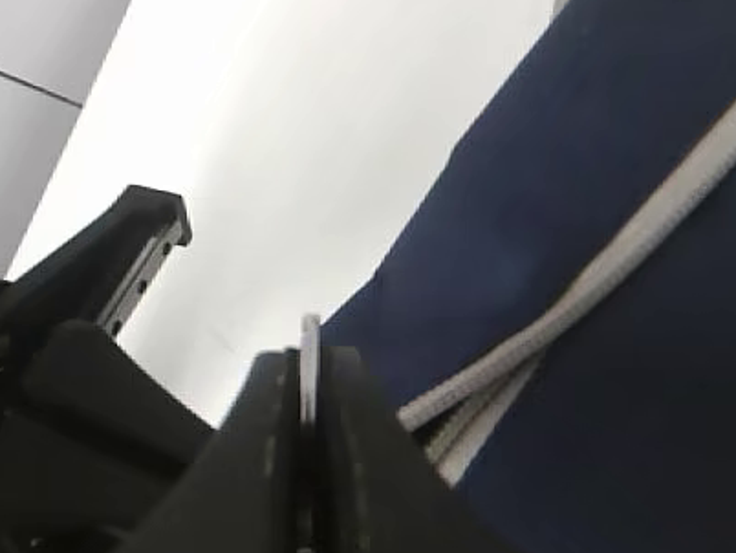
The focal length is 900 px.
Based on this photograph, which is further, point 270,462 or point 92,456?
point 92,456

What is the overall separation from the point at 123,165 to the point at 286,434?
704 millimetres

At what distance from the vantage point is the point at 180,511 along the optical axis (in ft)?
0.265

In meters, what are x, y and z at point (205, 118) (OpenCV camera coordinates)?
(-0.127, -0.125, 0.695)

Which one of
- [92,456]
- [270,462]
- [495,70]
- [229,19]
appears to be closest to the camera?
[270,462]

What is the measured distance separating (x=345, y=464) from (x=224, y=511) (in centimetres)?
1.4

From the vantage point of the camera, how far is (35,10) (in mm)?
838

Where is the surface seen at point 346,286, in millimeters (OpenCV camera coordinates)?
(-13, 6, 544)

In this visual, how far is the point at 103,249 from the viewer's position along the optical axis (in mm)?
252

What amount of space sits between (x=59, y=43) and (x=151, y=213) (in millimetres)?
678

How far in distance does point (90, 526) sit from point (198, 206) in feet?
1.602

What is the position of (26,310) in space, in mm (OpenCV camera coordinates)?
(-86, 9, 224)

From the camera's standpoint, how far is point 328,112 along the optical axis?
0.596m

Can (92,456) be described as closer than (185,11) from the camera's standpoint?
Yes

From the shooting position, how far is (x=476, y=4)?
530mm

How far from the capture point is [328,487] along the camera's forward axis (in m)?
0.096

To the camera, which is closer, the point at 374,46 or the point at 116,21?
the point at 374,46

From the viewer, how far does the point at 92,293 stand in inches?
9.73

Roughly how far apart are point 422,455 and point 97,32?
0.877 metres

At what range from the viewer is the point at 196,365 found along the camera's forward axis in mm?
622

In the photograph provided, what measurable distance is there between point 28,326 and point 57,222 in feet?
2.067

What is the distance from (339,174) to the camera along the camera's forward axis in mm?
574

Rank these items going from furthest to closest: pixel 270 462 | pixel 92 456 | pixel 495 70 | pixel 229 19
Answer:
pixel 229 19, pixel 495 70, pixel 92 456, pixel 270 462
